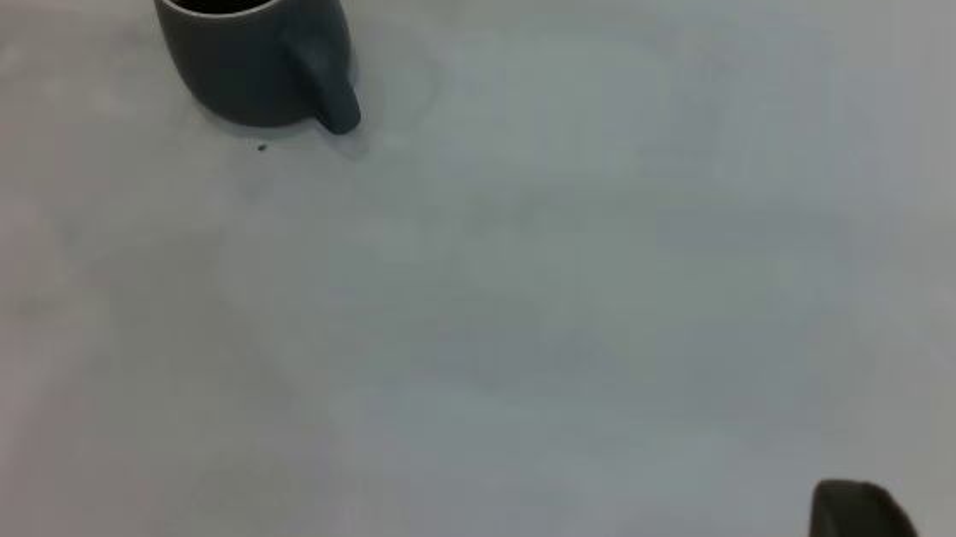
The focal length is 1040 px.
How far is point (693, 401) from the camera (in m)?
0.51
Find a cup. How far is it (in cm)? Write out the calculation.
Pixel: (248, 45)
Endpoints: (169, 52), (339, 4)
Size in the image = √((339 - 169)² + (52 - 4)²) = 177 px
True size ≈ 9.1 cm
Distance = focal length × true size / size in the image = 1040 × 9.1 / 177 = 53.5 cm
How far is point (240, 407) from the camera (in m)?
0.50
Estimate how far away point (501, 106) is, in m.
0.59
